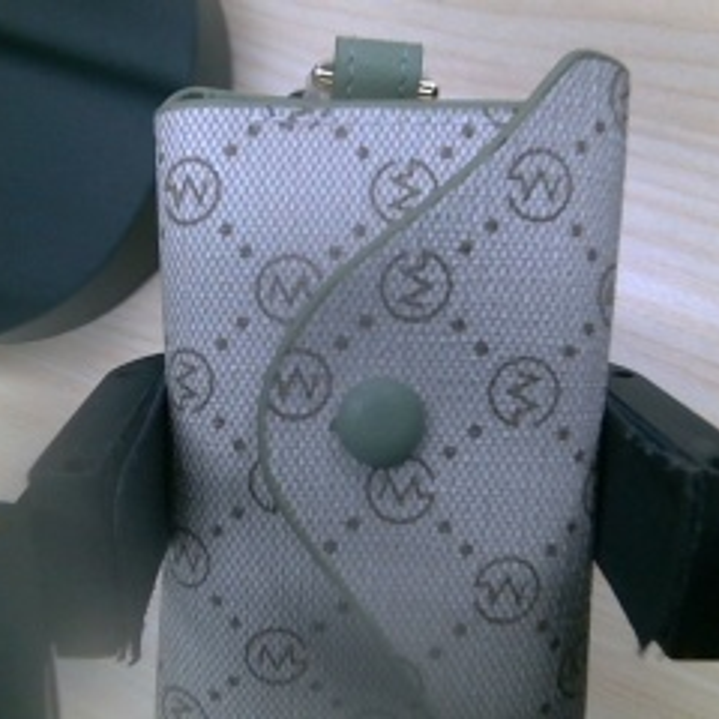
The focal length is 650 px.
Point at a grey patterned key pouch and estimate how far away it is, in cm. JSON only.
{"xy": [390, 223], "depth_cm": 7.6}
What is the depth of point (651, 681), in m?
0.167
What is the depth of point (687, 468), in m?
0.067
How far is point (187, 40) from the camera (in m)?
0.186
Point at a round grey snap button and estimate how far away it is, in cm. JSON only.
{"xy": [381, 426], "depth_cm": 7.7}
